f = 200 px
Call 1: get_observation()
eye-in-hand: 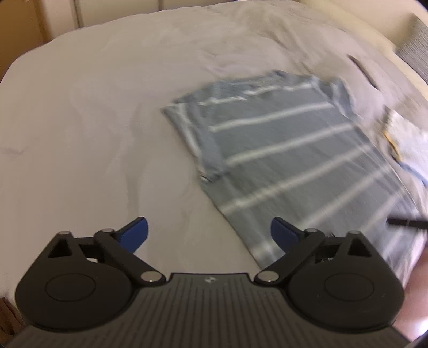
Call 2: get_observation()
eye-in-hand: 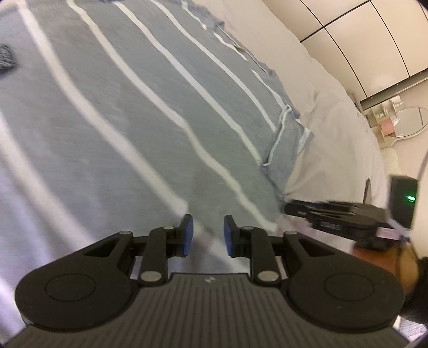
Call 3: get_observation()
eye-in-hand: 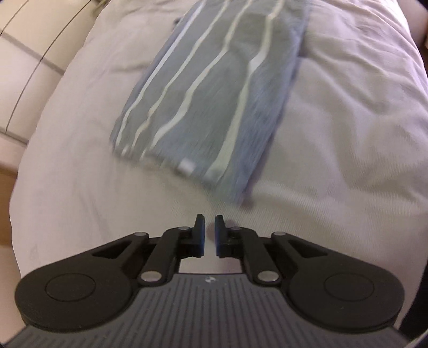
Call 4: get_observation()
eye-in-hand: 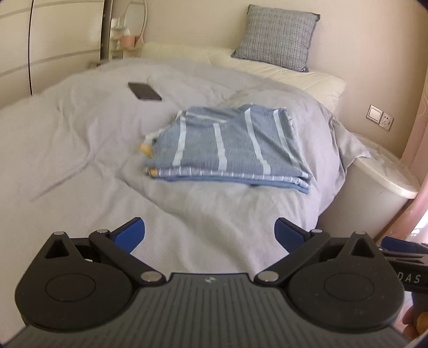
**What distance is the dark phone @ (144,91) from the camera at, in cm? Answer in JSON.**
{"value_cm": 59.4}

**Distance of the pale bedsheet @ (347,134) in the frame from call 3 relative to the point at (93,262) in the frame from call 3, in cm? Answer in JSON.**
{"value_cm": 22.8}

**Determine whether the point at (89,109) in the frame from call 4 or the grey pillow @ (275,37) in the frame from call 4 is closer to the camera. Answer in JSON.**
{"value": "point at (89,109) in the frame from call 4"}

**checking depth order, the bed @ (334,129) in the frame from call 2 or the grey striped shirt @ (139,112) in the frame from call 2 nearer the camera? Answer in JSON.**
{"value": "grey striped shirt"}

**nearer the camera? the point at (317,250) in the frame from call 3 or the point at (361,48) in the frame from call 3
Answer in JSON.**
{"value": "point at (317,250) in the frame from call 3"}

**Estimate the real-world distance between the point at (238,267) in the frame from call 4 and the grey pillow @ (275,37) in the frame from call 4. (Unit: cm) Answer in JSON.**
{"value_cm": 106.6}

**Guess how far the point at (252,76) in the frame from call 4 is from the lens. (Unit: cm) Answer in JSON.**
{"value_cm": 90.4}

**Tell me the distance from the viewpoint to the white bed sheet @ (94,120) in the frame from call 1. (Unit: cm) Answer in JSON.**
{"value_cm": 36.4}

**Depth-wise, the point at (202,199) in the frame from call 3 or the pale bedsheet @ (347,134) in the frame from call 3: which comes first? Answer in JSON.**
{"value": "pale bedsheet @ (347,134) in the frame from call 3"}

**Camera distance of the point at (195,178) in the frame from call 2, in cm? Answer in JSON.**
{"value_cm": 19.5}

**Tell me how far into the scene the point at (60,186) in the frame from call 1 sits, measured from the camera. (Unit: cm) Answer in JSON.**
{"value_cm": 28.6}

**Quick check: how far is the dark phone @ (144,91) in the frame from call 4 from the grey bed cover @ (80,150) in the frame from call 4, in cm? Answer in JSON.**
{"value_cm": 29.7}

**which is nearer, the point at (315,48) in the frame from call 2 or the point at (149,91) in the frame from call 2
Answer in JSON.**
{"value": "point at (149,91) in the frame from call 2"}

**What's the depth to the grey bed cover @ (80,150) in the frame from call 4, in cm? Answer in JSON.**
{"value_cm": 41.5}

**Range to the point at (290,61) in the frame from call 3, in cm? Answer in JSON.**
{"value_cm": 21.7}

